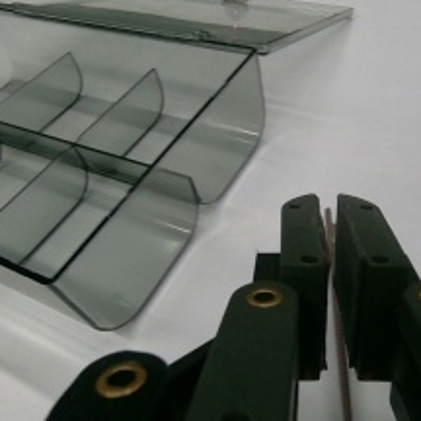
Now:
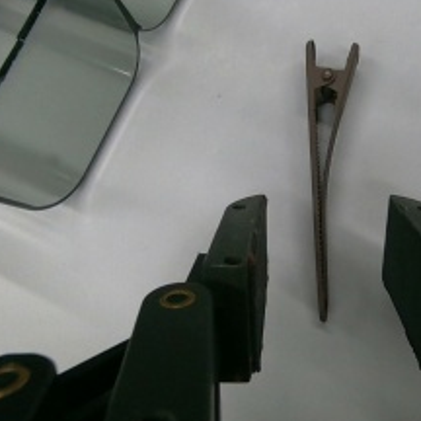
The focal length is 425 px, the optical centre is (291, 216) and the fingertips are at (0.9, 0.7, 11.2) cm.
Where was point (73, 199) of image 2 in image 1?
[127, 329]
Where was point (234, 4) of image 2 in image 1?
[270, 189]
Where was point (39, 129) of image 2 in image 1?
[110, 273]
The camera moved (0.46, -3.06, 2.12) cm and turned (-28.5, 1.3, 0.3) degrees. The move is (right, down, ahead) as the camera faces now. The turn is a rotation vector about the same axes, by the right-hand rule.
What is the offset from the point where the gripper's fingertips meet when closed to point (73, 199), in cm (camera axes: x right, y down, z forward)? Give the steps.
In image 1: (127, 329)
Lens distortion: small
With the camera's turn undone = (127, 329) rotated by (28.5, -1.3, -0.3) degrees = (117, 114)
Parallax in y = 114 - 199 = -85 px
Pixels from centre = 114 - 216 = -102 px
Depth = (focal length · move down - pixels from centre · move ahead) / parallax = (425 · (-3.06) - (-102) · 2.12) / (-85) = (-1300.5 - (-216.24)) / (-85) = -1084.26 / (-85) = 12.8 cm
Right of the camera = (x - centre x) · depth / focal length = (73 - 291) · 12.8 / 425 = -6.6 cm
Down from the camera = (y - centre y) · depth / focal length = (199 - 216) · 12.8 / 425 = -0.5 cm
Offset = (right, down, depth) - fingertips = (-6.6, -0.5, 12.8) - (0.9, 0.7, 11.2) = (-7.5, -1.2, 1.6) cm
Between the fingers? no
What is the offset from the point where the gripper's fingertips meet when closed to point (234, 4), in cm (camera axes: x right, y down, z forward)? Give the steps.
In image 1: (270, 189)
Lens distortion: small
With the camera's turn undone = (270, 189) rotated by (28.5, -1.3, -0.3) degrees = (255, -51)
Parallax in y = -51 - 4 = -55 px
Pixels from centre = -51 - 216 = -267 px
Depth = (focal length · move down - pixels from centre · move ahead) / parallax = (425 · (-3.06) - (-267) · 2.12) / (-55) = (-1300.5 - (-566.04)) / (-55) = -734.46 / (-55) = 13.4 cm
Right of the camera = (x - centre x) · depth / focal length = (234 - 291) · 13.4 / 425 = -1.8 cm
Down from the camera = (y - centre y) · depth / focal length = (4 - 216) · 13.4 / 425 = -6.7 cm
Offset = (right, down, depth) - fingertips = (-1.8, -6.7, 13.4) - (0.9, 0.7, 11.2) = (-2.7, -7.4, 2.2) cm
Between the fingers? no
